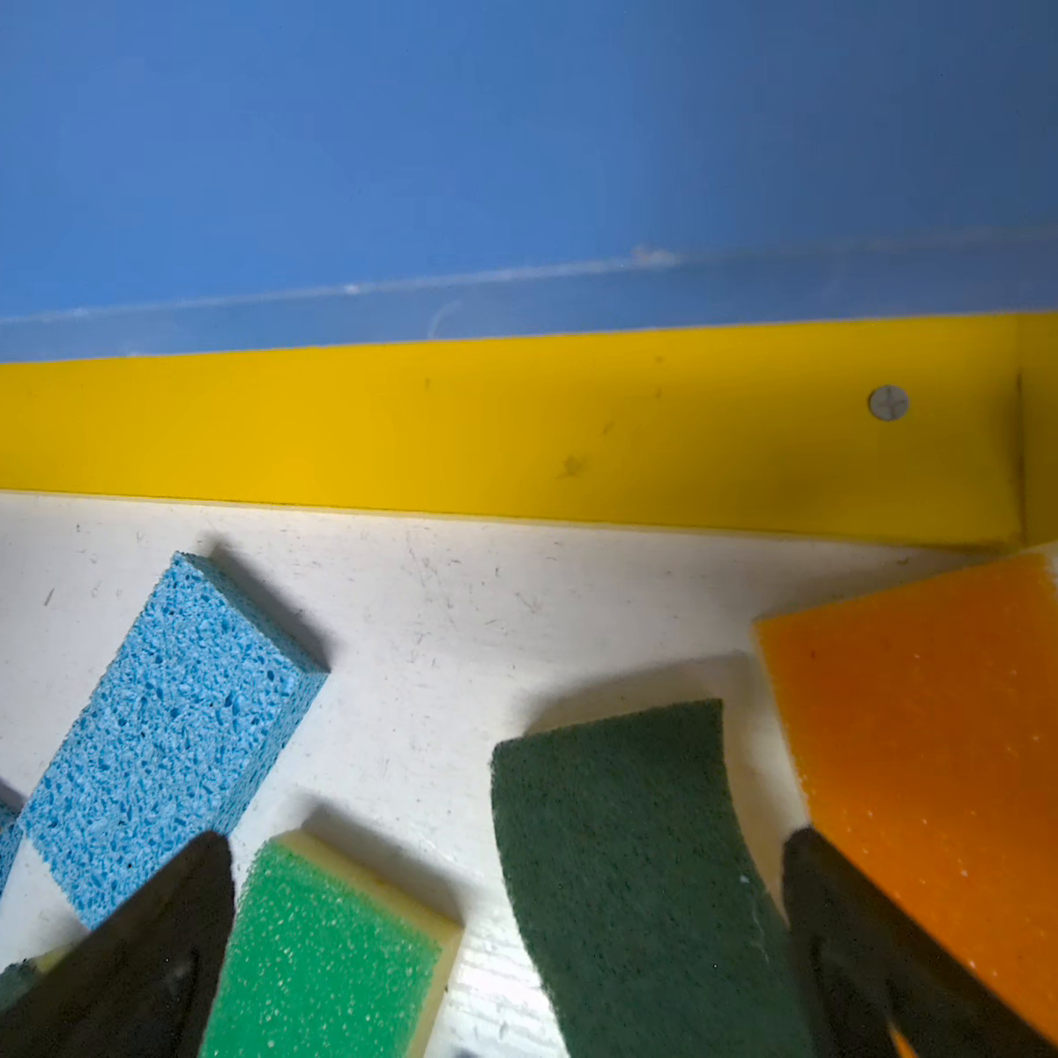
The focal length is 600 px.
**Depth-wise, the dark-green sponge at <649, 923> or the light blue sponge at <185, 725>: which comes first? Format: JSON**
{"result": "dark-green sponge"}

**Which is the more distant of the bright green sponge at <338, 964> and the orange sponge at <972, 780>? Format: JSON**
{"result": "bright green sponge"}

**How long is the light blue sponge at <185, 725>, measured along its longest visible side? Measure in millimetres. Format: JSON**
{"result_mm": 125}

